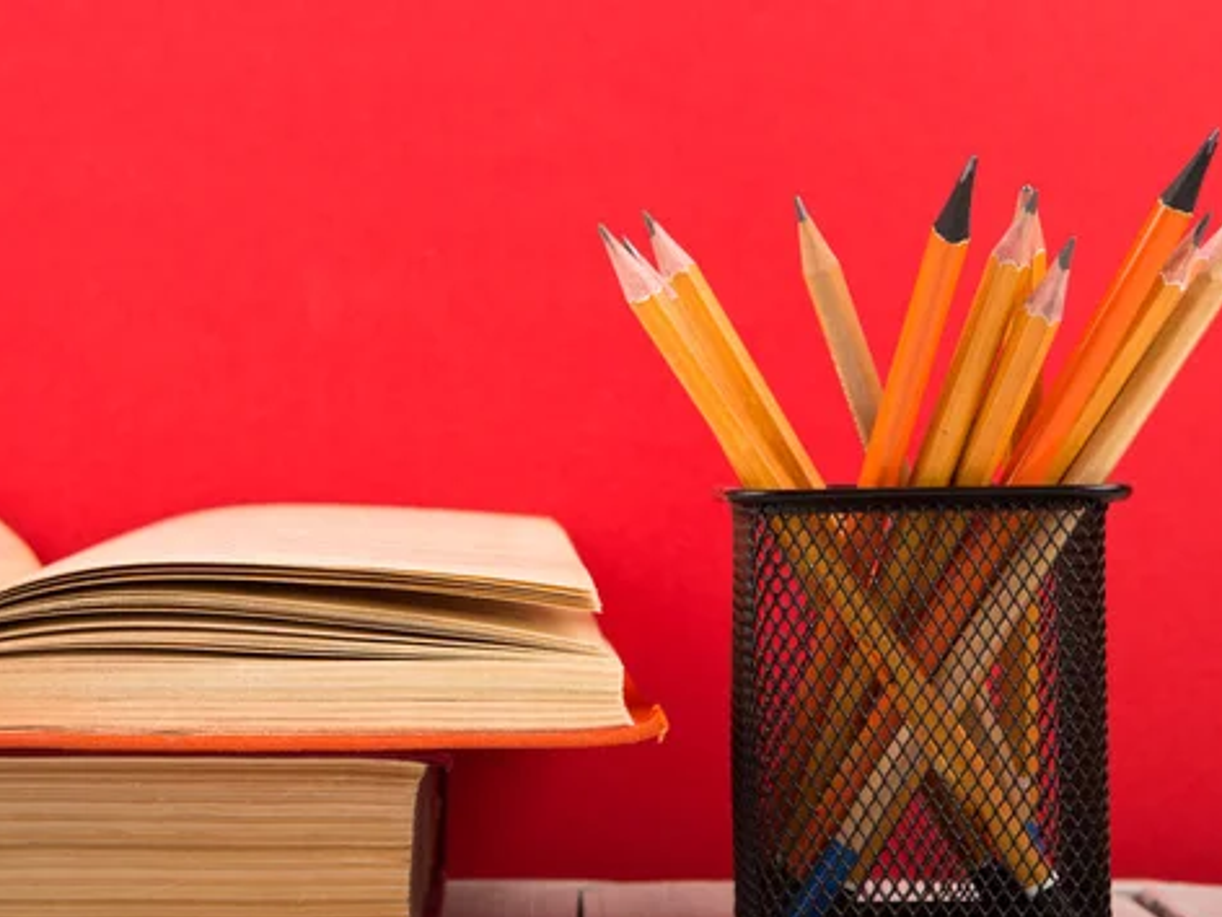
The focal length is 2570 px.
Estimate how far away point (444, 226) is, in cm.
65.4
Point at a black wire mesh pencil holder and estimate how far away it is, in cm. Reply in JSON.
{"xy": [922, 736], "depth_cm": 52.3}
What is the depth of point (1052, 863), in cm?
53.2
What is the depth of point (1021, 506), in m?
0.52
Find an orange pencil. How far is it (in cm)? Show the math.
Pixel: (1111, 319)
Opposite edges: (1018, 483), (1218, 133)
Size in the image = √((1218 - 1018)² + (483 - 133)²) = 403 px
Real size ≈ 8.0 cm
Depth = focal length · real size / size in the image = 2570 · 8.0 / 403 = 51.0 cm
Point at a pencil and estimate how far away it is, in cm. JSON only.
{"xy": [1031, 566], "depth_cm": 52.4}
